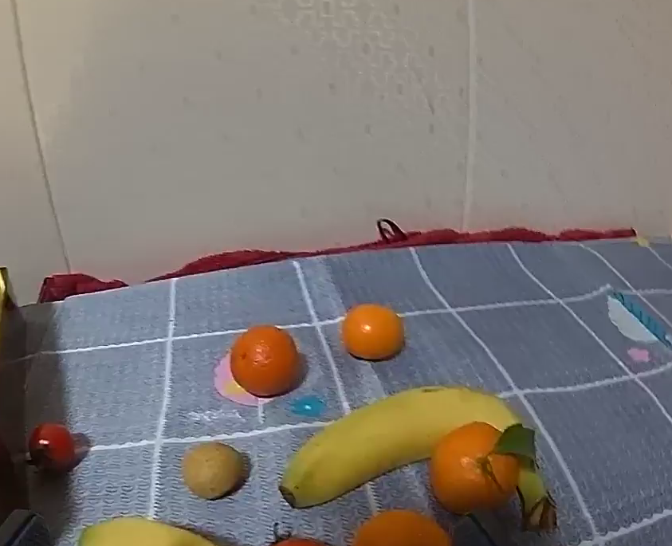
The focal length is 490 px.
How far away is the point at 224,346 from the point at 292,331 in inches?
1.93

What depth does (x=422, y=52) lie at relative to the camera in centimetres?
41.9

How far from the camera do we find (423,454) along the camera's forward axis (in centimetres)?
22.6

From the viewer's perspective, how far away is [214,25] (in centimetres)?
36.7

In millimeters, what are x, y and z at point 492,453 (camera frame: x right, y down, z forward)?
(69, 74, 193)

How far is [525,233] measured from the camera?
0.50m

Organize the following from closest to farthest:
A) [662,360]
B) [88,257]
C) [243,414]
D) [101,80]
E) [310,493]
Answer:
[310,493]
[243,414]
[662,360]
[101,80]
[88,257]

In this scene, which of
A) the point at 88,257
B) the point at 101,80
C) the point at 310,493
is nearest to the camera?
the point at 310,493

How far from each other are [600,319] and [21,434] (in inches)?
16.97

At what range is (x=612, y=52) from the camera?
456 mm

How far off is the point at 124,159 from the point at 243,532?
0.33 metres

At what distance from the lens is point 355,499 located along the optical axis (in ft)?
0.70

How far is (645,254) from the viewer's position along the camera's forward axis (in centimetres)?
49.5

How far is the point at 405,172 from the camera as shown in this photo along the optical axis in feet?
1.53

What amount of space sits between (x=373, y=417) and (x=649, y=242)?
50.2cm

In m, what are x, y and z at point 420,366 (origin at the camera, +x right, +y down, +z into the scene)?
(0.055, 0.058, 0.308)

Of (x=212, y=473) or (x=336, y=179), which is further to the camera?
(x=336, y=179)

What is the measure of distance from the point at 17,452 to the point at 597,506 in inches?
12.11

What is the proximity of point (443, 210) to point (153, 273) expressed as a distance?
0.29 metres

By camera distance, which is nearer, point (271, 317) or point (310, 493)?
point (310, 493)

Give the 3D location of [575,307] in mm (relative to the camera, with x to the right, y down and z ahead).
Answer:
(206, 20, 383)

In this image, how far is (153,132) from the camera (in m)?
0.39

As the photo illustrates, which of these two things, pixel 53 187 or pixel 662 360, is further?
pixel 53 187
